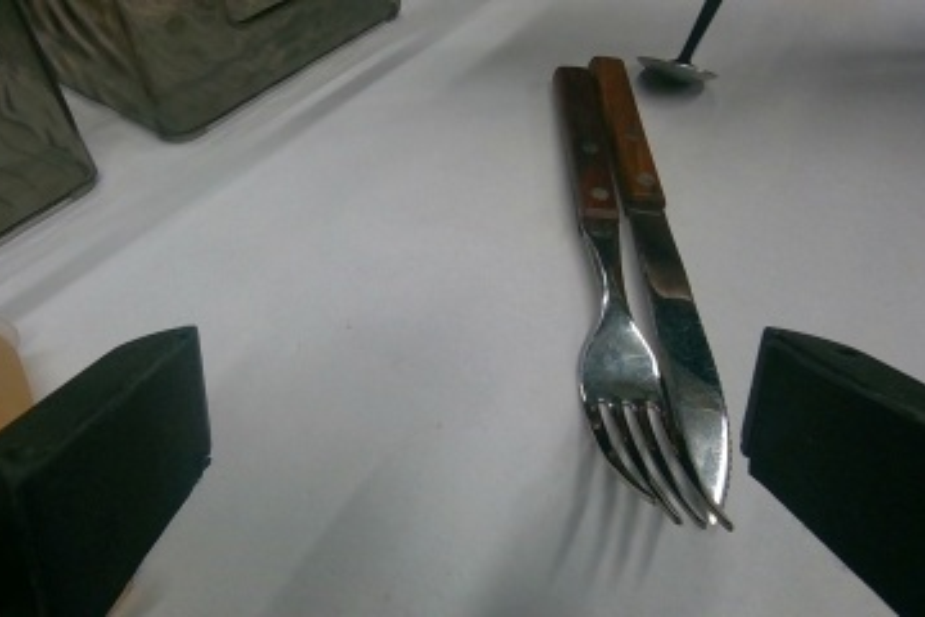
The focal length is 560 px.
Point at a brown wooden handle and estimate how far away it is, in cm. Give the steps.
Position in the image: (574, 80)
Opposite edges: (565, 149), (608, 141)
Apparent size = √((608 - 565)² + (149 - 141)²) = 44 px
Real size ≈ 1.7 cm
Depth = focal length · real size / apparent size = 560 · 1.7 / 44 = 21.6 cm
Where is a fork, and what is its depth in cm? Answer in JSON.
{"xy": [617, 366], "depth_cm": 15.5}
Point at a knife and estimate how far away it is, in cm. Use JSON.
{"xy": [687, 363], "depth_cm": 15.3}
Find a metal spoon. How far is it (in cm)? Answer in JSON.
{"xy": [679, 70], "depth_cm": 24.6}
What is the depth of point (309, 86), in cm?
24.2
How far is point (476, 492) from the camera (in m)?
0.14
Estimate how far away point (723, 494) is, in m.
0.14
